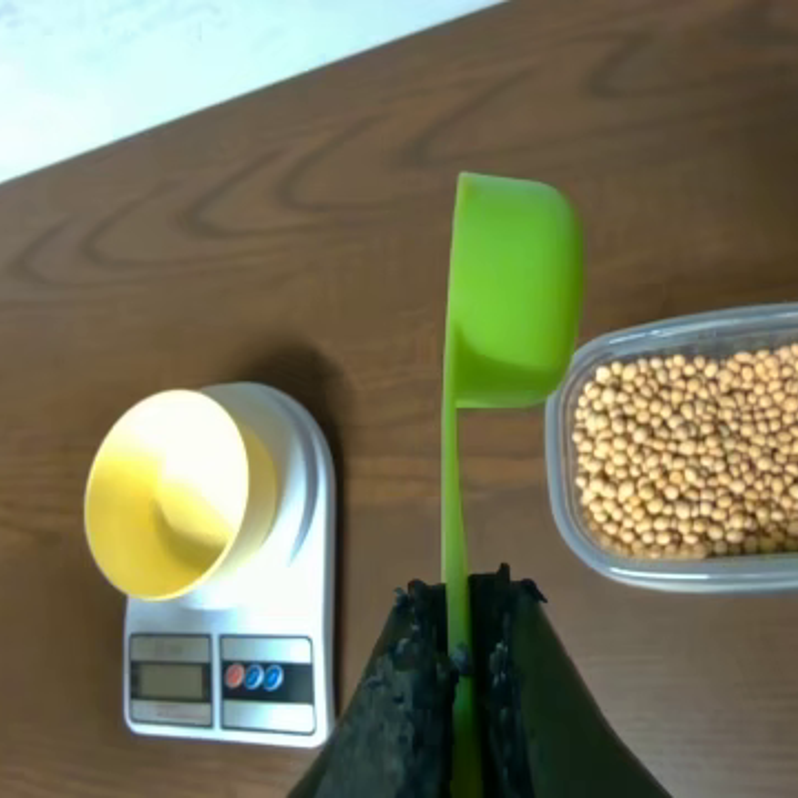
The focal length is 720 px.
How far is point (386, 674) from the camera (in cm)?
7.6
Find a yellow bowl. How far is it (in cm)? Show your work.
Position in the image: (180, 486)
Edges: (135, 405), (212, 575)
Apparent span = √((212 - 135)² + (575 - 405)²) = 187 px
Actual span ≈ 11.2 cm
Depth = focal length · actual span / apparent span = 720 · 11.2 / 187 = 43.1 cm
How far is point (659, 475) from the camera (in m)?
0.33
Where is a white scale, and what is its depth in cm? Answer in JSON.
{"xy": [231, 643], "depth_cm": 44.0}
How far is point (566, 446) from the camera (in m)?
0.34
